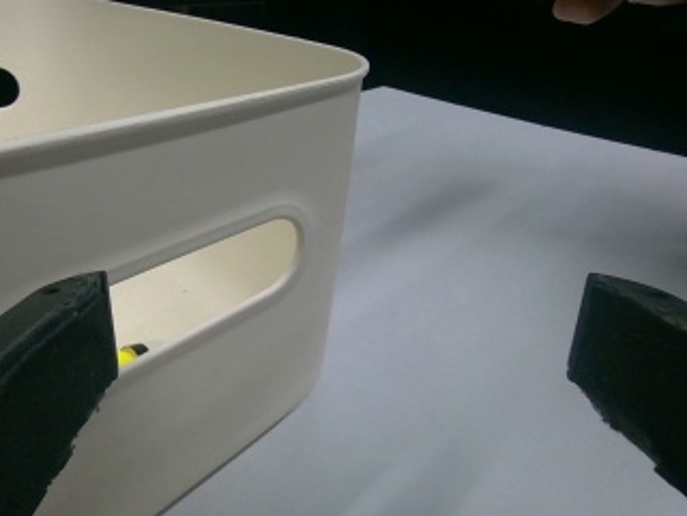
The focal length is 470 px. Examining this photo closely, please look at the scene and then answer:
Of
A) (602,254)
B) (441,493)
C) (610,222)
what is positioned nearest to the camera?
(441,493)

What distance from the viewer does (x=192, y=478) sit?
0.565ft

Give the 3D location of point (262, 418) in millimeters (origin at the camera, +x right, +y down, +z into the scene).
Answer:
(-34, 67, 194)

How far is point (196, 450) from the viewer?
0.540ft

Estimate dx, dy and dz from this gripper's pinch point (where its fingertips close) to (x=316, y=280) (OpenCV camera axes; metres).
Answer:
(-0.010, 0.001, 0.064)

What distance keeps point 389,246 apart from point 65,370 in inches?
11.46

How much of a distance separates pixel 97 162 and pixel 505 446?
0.200 metres

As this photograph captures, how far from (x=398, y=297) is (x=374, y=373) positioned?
6.7 cm

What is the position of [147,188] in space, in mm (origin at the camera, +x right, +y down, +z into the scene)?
(-46, -16, 104)

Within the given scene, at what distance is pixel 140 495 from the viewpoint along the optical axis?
0.151 m

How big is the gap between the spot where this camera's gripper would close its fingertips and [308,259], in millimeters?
55

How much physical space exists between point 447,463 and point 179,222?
0.156 m

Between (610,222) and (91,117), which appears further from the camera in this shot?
(610,222)

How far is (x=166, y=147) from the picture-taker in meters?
0.104

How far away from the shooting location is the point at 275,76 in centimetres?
18.9

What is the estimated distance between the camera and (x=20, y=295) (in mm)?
91

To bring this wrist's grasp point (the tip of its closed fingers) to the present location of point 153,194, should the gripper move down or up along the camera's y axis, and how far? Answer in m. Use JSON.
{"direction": "up", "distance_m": 0.022}

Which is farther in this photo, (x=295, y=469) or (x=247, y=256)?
(x=247, y=256)

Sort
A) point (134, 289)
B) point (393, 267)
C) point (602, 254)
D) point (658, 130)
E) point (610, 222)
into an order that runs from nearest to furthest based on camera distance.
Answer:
point (134, 289)
point (393, 267)
point (602, 254)
point (610, 222)
point (658, 130)

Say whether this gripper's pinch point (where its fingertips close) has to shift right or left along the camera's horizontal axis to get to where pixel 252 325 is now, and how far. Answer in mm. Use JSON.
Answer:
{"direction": "left", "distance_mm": 30}

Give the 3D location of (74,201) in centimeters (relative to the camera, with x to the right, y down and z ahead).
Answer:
(-5.6, -1.2, 9.2)

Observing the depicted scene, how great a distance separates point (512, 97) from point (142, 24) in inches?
23.51

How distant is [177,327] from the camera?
252 mm

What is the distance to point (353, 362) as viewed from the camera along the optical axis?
246mm

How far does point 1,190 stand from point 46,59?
0.261m

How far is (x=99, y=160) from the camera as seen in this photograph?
9.3 centimetres

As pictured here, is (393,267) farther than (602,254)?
No
